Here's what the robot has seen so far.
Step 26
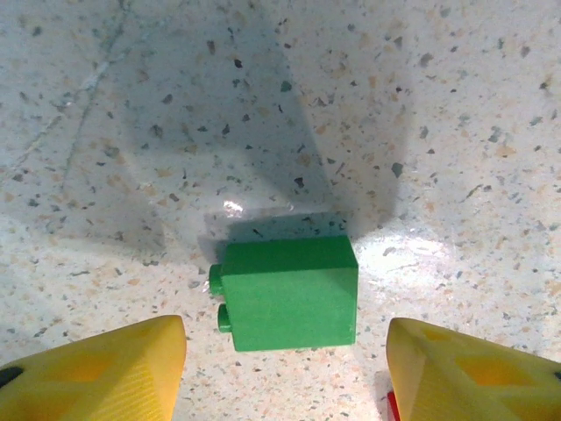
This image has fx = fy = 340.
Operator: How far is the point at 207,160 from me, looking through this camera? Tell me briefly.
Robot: Looks like 9.4 cm.
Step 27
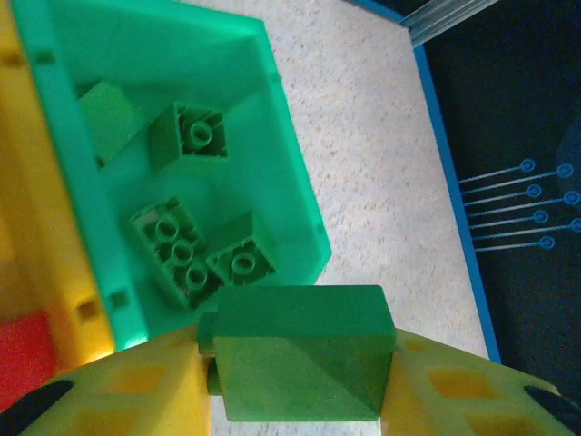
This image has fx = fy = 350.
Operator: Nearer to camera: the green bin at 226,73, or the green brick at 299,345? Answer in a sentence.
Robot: That's the green brick.
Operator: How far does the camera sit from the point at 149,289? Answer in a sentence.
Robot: It's roughly 20.2 cm from the lens.
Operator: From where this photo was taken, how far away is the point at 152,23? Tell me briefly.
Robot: Around 16.0 cm.
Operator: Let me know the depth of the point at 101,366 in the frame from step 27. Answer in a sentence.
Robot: Its depth is about 6.9 cm.
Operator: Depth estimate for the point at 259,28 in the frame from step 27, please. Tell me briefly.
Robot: Looks like 19.7 cm.
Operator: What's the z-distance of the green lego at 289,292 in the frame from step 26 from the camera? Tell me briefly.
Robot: 9.8 cm, roughly.
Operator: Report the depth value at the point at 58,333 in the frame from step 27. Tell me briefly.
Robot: Somewhere near 13.5 cm.
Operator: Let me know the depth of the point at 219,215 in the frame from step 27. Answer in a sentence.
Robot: I'd estimate 24.5 cm.
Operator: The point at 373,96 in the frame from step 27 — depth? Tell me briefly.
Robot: Estimated at 42.1 cm.
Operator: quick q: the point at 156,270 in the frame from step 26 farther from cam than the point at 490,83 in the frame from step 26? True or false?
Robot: True
